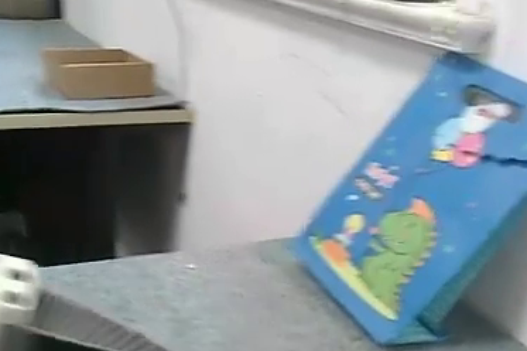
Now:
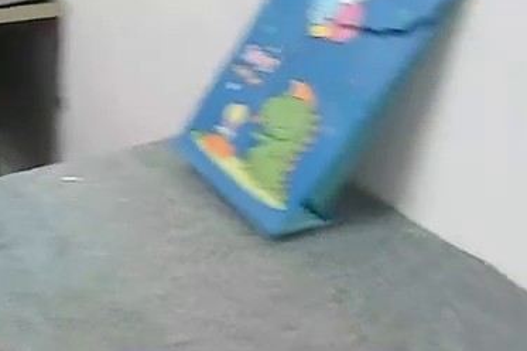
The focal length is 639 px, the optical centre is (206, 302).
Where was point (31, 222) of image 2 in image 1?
[152, 304]
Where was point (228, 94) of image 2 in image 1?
[348, 204]
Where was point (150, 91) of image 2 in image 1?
[270, 195]
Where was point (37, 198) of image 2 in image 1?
[159, 282]
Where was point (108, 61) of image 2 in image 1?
[232, 165]
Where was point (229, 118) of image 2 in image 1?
[348, 227]
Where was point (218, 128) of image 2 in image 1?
[336, 235]
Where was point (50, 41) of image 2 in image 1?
[179, 143]
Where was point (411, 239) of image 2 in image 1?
out of view
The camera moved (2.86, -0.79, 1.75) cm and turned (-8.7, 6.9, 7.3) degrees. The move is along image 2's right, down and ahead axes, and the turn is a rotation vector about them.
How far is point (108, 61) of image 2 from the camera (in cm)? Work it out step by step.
Same point in image 1: (232, 165)
Lens distortion: small
Without the rotation = (232, 165) rotated by (8.7, -6.9, -7.3) degrees = (129, 61)
Parallax in x = 129 - 108 = 21 px
Pixels from centre = 129 - 206 = -77 px
Depth = (focal length * move right - pixels from centre * move ahead) / parallax = (639 * 2.86 - (-77) * 1.75) / 21 = (1827.54 - (-134.75)) / 21 = 1962.29 / 21 = 93.4 cm
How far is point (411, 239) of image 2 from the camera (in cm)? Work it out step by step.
Same point in image 1: out of view, so can't triangulate
Depth: about 59.7 cm
